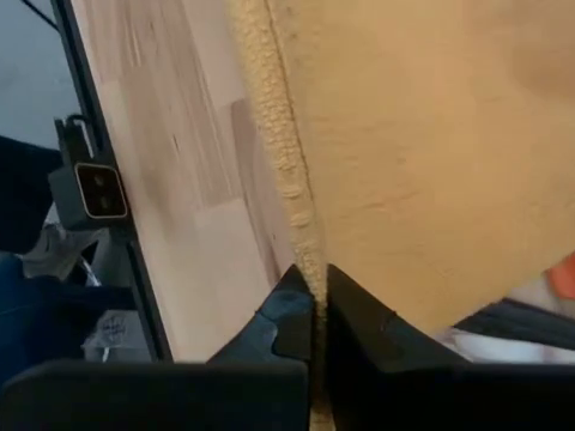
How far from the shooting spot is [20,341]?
1.771ft

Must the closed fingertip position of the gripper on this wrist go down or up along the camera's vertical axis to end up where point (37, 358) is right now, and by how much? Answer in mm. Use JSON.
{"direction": "down", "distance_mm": 193}

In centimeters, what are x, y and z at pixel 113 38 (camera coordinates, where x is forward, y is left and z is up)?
(32.8, 14.9, 15.1)

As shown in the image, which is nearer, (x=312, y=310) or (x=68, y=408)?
(x=68, y=408)

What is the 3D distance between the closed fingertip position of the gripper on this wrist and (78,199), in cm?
23.4

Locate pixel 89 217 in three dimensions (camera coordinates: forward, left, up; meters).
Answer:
(0.278, 0.144, -0.001)

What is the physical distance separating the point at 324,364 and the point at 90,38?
14.10 inches

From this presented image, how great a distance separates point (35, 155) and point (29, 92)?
59.3 cm

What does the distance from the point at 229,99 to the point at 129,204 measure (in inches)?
4.79

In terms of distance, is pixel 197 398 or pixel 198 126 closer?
pixel 197 398

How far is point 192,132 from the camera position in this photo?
31.5 cm

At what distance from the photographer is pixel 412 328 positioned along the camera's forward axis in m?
0.067

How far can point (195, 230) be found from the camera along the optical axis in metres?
0.315

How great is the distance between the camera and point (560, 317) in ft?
0.851

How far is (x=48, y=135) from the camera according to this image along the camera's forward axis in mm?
1176

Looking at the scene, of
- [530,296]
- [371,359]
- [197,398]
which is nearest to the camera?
[197,398]

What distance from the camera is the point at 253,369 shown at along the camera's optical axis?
1.37 inches

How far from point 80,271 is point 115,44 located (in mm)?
877

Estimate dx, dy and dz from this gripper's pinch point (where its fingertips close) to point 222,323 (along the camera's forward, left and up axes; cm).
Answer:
(20.2, 6.2, -6.8)

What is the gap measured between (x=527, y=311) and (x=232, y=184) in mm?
228

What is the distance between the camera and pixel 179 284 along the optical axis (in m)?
0.320

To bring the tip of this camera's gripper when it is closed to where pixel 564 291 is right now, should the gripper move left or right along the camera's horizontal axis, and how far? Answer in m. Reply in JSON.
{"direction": "right", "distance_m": 0.179}

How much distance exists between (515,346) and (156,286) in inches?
10.49

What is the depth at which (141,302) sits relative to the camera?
329mm

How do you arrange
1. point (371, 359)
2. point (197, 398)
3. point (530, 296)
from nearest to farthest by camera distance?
point (197, 398) < point (371, 359) < point (530, 296)

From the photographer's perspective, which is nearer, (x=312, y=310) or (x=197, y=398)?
(x=197, y=398)

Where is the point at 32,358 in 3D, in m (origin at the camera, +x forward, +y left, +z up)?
(0.553, 0.370, -0.208)
